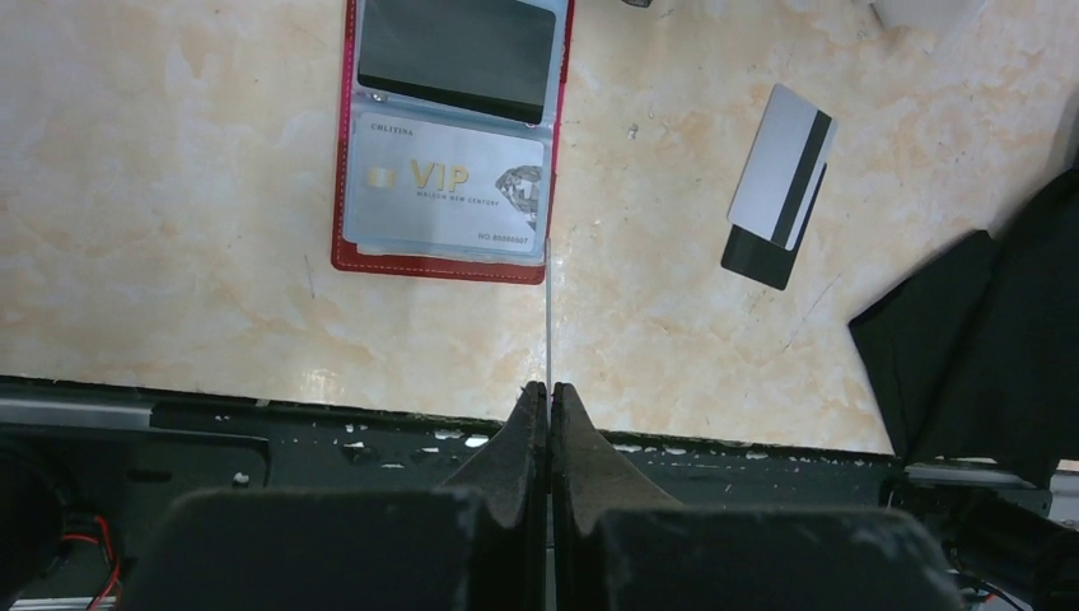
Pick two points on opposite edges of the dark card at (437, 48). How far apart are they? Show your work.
Actual span: about 8.5 cm
Edge pixels: (362, 37), (548, 65)
Span in the image = sqrt((548 - 362)^2 + (65 - 37)^2) = 188 px
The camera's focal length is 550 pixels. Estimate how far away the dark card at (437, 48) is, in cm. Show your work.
Distance from the camera = focal length * actual span / span in the image = 550 * 8.5 / 188 = 24.9 cm
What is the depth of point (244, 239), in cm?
23.9
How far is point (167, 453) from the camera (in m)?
0.239
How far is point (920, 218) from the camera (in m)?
0.384
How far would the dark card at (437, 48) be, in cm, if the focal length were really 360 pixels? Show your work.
Distance from the camera = focal length * actual span / span in the image = 360 * 8.5 / 188 = 16.3 cm
